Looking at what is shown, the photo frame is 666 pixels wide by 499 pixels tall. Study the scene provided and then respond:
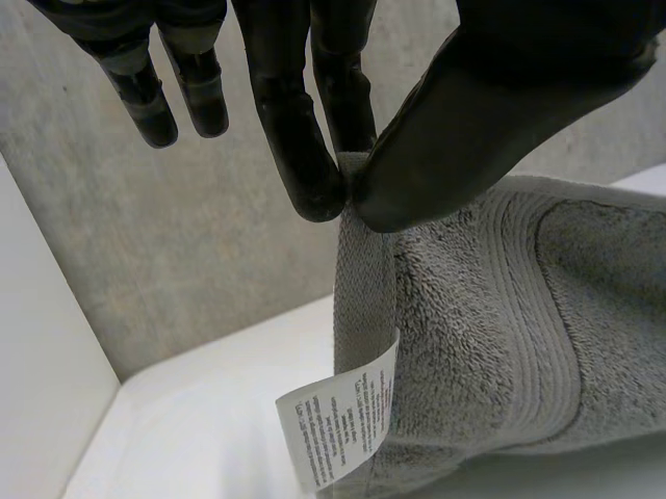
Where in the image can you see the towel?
[468, 313]

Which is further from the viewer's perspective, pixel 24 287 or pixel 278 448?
pixel 24 287

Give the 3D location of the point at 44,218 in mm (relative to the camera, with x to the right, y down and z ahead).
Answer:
(-464, -55, 648)

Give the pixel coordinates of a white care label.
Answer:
(338, 426)

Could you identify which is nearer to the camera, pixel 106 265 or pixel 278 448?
pixel 278 448

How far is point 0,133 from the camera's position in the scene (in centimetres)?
61.5

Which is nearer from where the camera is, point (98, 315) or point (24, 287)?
point (24, 287)

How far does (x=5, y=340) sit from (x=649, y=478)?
0.622m

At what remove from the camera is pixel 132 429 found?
54.3cm

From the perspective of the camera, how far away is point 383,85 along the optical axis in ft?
2.406

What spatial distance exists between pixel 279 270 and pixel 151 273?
22.1 centimetres

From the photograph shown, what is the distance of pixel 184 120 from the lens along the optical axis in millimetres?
669

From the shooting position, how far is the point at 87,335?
66.5cm

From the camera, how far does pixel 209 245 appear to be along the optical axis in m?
0.718

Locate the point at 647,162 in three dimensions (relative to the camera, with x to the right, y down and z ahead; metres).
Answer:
(0.697, -0.201, 0.900)

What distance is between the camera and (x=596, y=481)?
272 millimetres

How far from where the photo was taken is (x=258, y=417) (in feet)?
1.556

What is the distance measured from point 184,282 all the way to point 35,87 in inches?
14.67

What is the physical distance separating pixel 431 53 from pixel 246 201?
43.1cm
